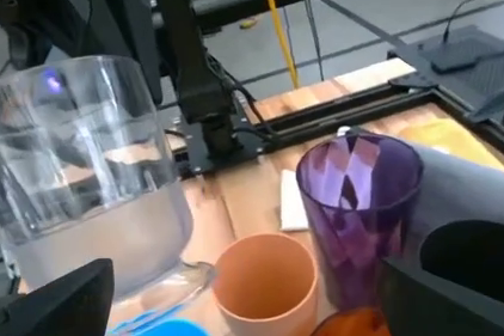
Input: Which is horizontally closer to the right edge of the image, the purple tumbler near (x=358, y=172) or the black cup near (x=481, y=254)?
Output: the black cup
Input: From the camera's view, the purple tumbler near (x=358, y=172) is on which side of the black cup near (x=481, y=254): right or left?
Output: left
